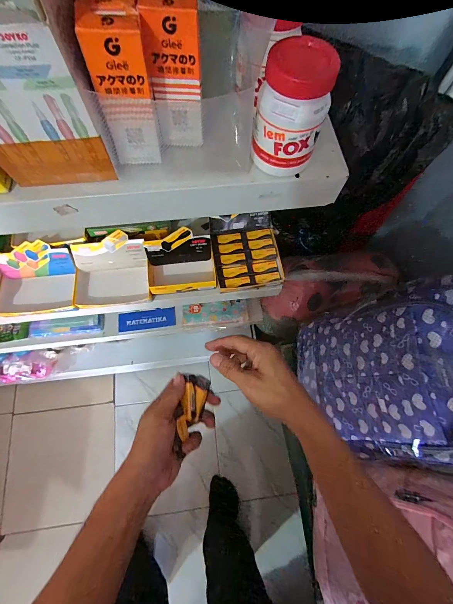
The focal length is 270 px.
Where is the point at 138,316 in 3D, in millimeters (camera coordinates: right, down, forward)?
(-250, 41, 776)

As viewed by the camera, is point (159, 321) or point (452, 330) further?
point (159, 321)

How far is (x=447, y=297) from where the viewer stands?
1.328ft

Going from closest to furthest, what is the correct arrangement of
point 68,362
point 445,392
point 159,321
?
point 445,392 < point 159,321 < point 68,362

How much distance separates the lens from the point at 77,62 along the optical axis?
0.595ft

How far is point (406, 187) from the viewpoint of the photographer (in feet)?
1.91

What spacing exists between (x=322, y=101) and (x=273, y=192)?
8.5 cm

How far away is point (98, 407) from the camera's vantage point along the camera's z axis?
1.15 m

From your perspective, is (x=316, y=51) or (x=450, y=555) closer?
(x=316, y=51)

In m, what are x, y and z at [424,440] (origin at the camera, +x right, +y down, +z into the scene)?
(0.296, 0.208, 0.410)

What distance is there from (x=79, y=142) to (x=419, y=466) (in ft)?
1.99

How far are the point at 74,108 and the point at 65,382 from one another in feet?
4.07

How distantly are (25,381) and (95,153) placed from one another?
1018mm

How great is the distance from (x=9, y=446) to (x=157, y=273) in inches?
42.87

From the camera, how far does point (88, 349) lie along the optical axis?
3.190 ft

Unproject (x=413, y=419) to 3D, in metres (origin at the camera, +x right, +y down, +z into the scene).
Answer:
(0.284, 0.179, 0.416)

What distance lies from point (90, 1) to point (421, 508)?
0.69 metres

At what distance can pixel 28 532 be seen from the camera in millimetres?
992

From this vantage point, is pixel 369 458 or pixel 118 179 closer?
pixel 118 179

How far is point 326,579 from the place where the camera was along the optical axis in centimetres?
52.8

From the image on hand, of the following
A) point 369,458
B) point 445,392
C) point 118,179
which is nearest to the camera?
point 118,179

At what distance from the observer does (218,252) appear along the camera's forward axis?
1.769ft

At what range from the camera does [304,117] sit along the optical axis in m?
0.21
